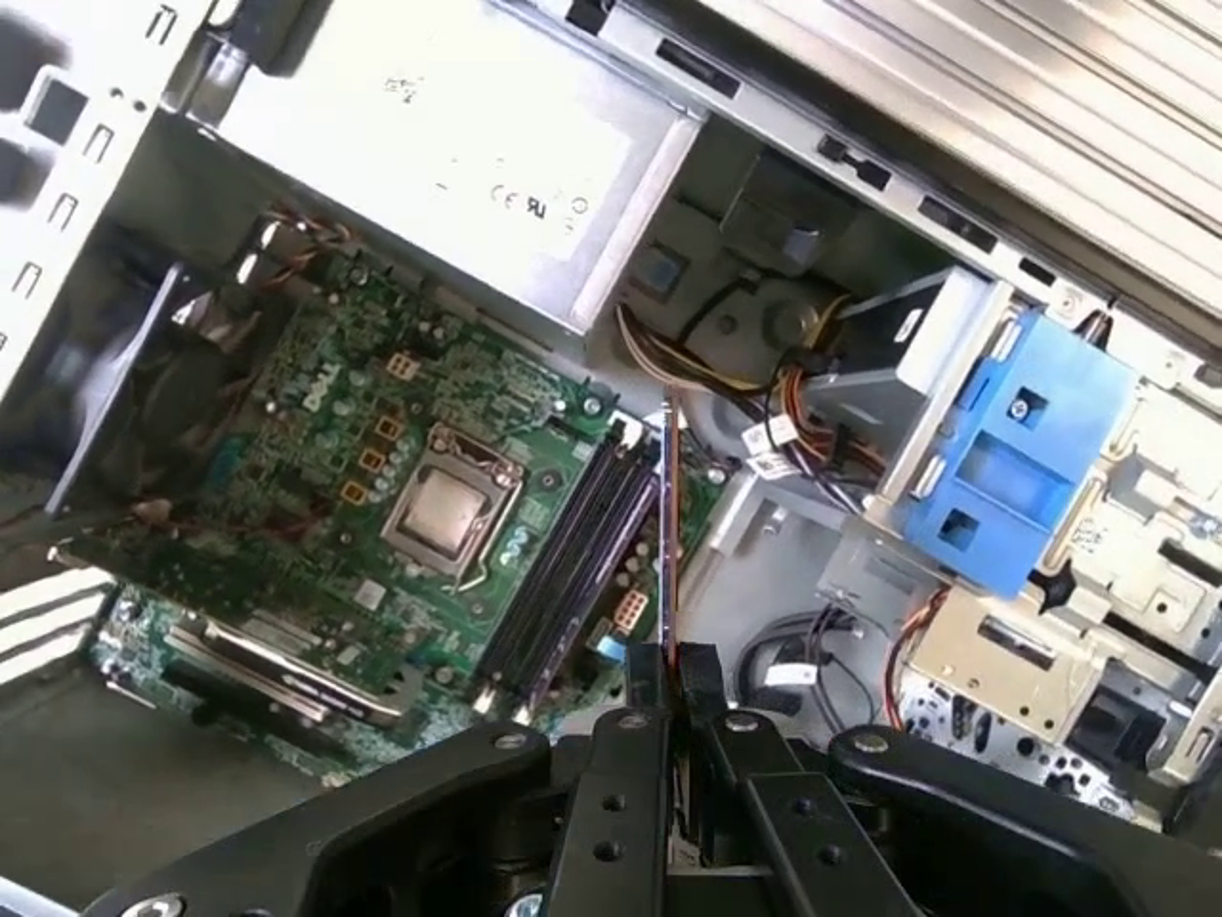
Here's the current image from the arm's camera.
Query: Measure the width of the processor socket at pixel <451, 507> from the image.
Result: 5.0 cm or so.
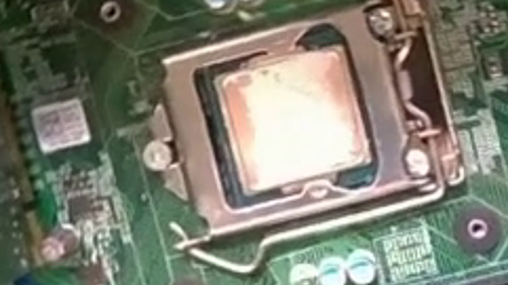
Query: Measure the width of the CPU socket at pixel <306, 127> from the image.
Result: 5.1 cm or so.
